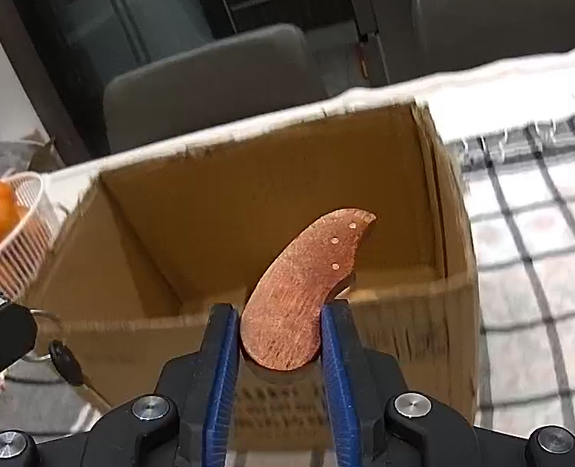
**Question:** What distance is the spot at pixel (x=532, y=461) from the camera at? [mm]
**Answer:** 67

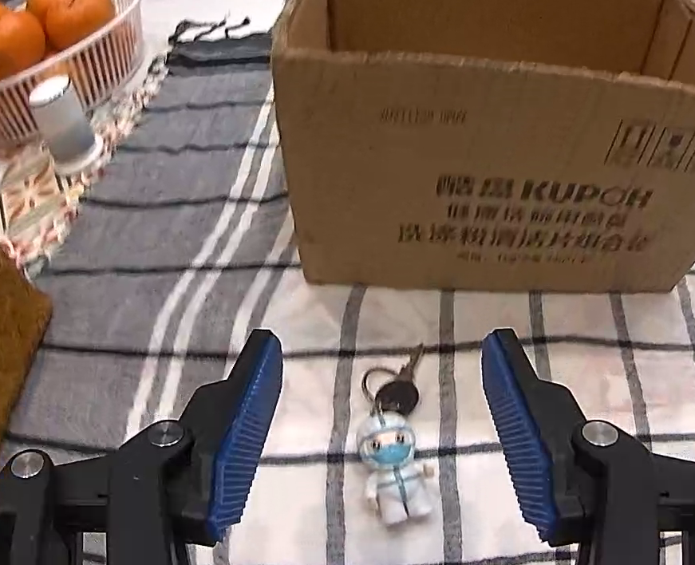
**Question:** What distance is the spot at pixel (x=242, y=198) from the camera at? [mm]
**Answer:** 325

